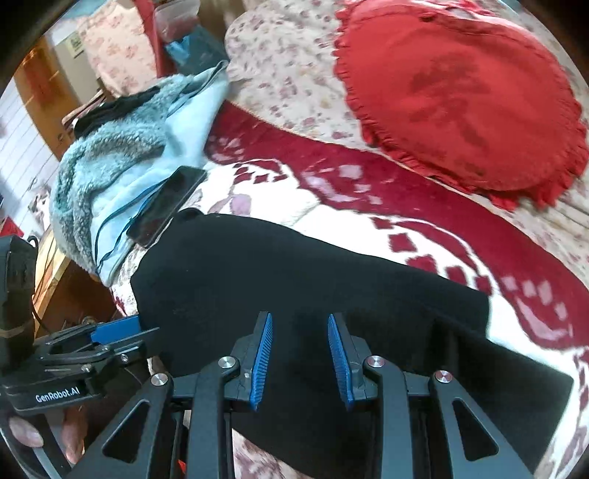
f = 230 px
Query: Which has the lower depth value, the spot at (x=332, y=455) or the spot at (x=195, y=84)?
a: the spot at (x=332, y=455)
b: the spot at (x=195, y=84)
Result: a
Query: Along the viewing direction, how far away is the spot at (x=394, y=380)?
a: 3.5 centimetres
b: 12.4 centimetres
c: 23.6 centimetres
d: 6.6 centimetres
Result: d
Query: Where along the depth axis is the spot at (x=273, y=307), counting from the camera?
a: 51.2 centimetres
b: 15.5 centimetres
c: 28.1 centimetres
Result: b
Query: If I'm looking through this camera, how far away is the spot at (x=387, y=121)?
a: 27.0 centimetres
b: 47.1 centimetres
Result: a
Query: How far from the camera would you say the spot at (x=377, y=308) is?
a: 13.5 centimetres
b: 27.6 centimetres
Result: a
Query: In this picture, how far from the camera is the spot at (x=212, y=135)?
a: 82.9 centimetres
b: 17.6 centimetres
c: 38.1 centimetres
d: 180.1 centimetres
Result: c
